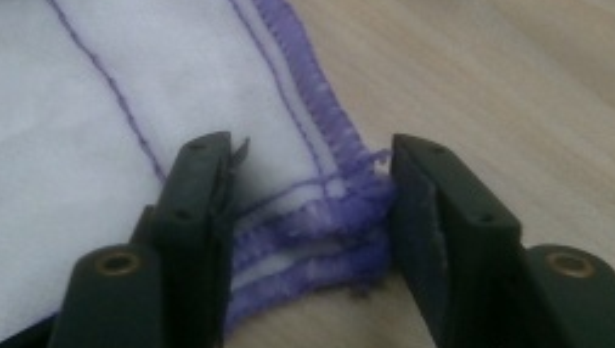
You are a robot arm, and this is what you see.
Query: Say which is nearer to the lens: point 103,288 or point 164,18.
Result: point 103,288
Query: depth of point 409,6
Result: 0.128 m
Query: Has point 570,300 got more than 0.09 m of space between it and the camera?
Result: nope
